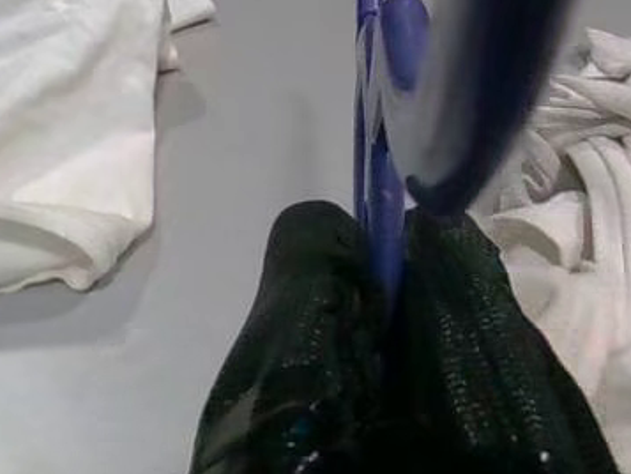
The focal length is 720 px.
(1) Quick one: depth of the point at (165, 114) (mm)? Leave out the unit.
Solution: 408
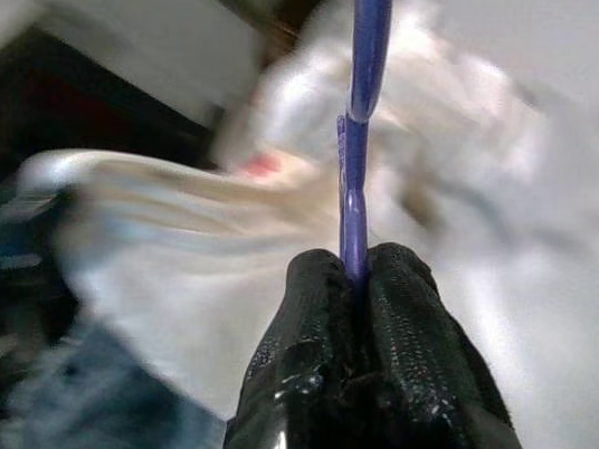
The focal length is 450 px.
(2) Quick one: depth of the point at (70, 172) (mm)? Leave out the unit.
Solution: 227
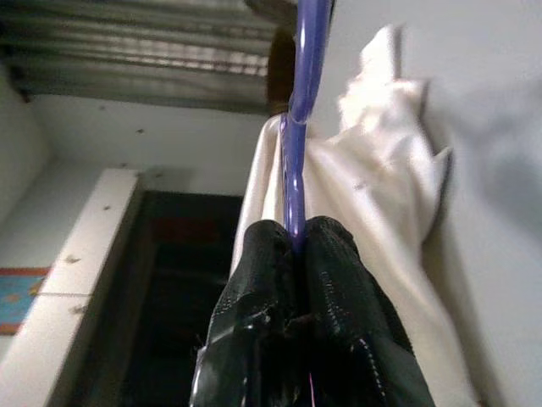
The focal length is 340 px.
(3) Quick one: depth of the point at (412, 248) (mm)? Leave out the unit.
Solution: 202
